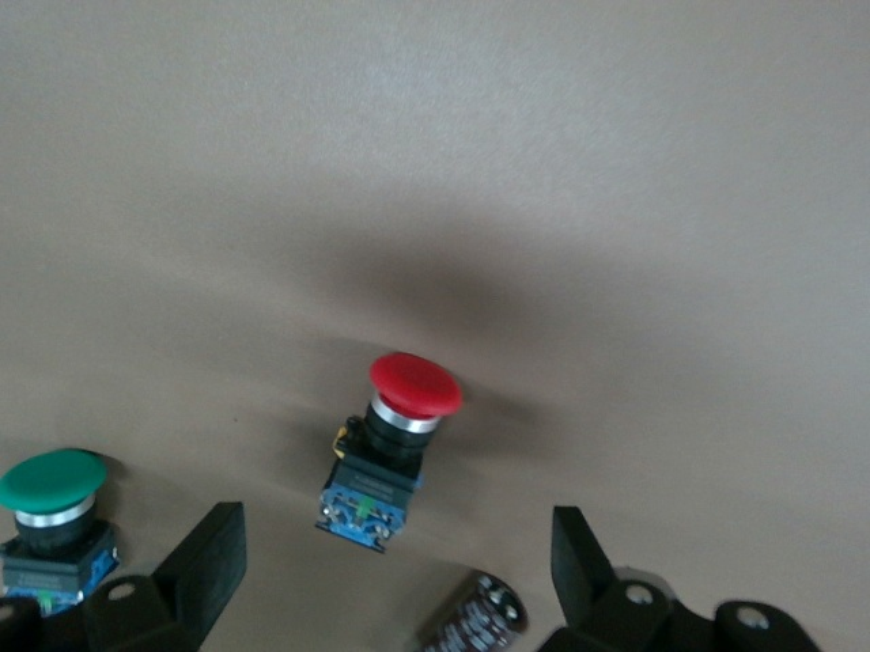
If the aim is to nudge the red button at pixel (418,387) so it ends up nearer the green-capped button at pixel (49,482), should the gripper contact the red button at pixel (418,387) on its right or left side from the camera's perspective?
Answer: right
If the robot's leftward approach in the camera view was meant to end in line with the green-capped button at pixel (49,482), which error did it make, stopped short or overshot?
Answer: stopped short
